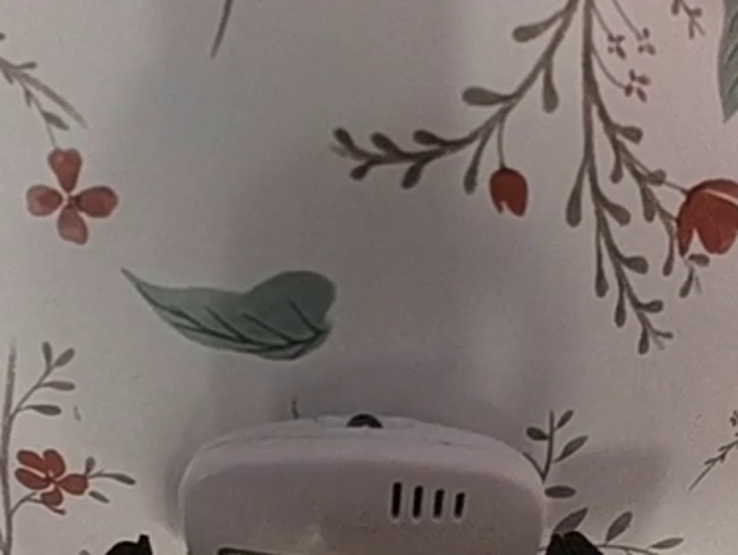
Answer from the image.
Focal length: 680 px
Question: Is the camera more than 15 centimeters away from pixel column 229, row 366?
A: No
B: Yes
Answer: A

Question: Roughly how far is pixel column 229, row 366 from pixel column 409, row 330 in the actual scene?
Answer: 2.6 centimeters

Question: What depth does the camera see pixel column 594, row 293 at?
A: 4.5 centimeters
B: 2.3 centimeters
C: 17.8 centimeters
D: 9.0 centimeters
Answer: D

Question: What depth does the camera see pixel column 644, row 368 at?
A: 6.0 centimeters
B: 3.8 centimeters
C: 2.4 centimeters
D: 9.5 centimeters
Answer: D

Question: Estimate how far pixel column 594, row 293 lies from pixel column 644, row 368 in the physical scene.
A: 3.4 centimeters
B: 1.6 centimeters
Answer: B

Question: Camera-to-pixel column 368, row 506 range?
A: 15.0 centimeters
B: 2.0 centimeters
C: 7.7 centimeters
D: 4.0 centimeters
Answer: C

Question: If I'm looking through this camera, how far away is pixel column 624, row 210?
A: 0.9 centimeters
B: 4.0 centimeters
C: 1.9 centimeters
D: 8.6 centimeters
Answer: D

